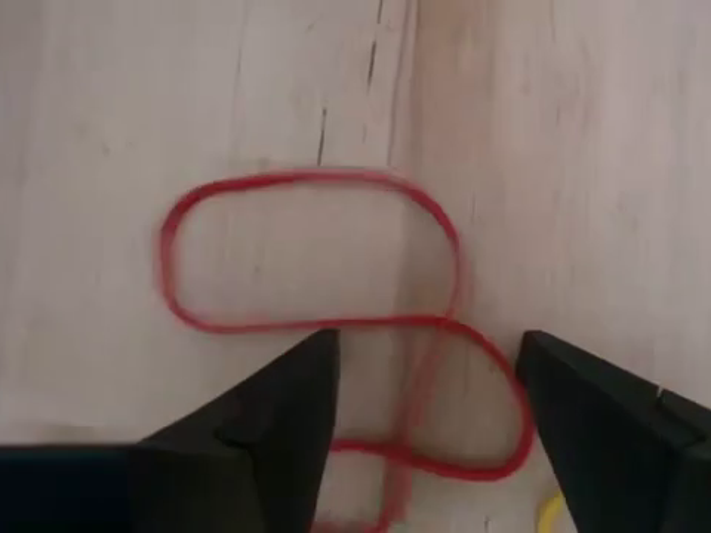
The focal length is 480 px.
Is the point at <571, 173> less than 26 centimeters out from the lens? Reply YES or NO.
YES

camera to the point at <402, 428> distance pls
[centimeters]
10.8 centimeters

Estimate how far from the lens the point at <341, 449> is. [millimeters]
108 millimeters

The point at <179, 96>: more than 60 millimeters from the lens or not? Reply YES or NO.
YES

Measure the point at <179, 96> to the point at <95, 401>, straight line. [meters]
0.073 meters

